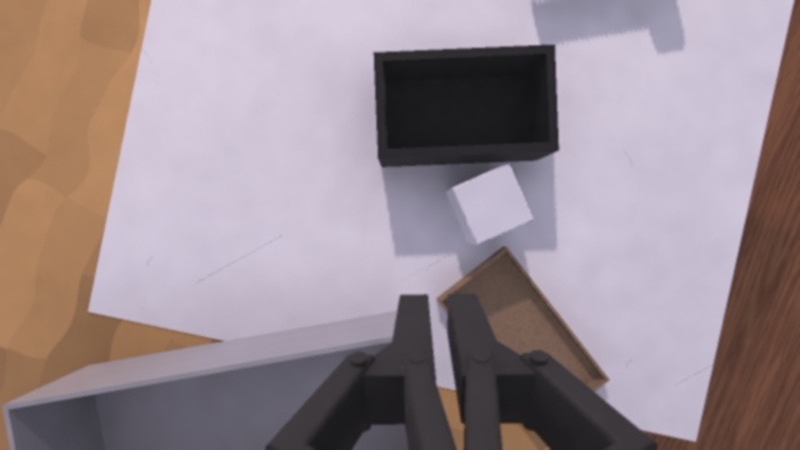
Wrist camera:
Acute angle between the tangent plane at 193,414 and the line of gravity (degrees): 90
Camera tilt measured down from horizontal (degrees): 89
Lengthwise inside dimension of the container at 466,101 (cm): 9
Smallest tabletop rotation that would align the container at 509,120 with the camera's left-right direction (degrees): 2
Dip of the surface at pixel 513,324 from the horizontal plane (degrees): 0
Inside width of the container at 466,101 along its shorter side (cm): 5
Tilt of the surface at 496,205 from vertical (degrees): 90
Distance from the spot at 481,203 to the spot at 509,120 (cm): 7
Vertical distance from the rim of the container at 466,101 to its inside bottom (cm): 4
